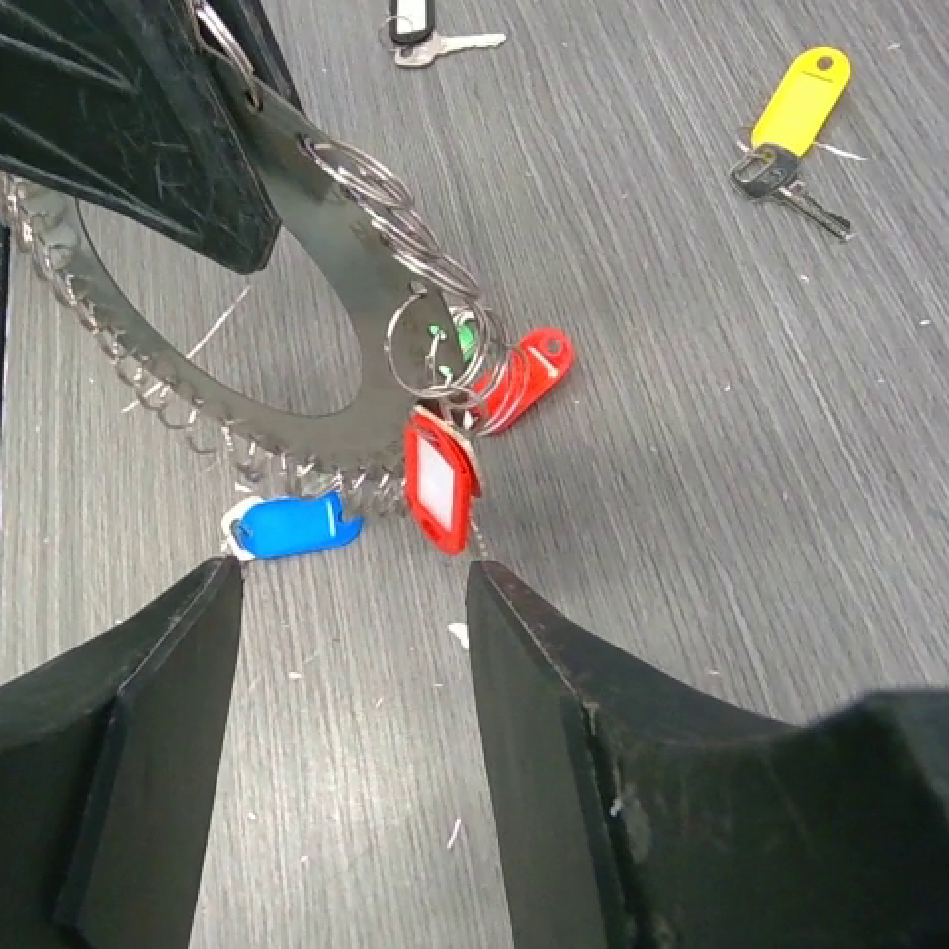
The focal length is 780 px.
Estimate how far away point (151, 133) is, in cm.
13.6
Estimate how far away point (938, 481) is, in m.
0.253
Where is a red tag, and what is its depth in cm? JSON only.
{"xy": [441, 485], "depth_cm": 16.9}
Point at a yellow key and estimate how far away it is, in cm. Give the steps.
Pixel: (815, 80)
Edges: (777, 145), (834, 49)
Span in pixels = √((834 − 777)² + (145 − 49)²) = 112 px
Real span ≈ 4.4 cm
Depth = focal length × real span / span in pixels = 780 × 4.4 / 112 = 30.6 cm
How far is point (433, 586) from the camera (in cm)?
28.2
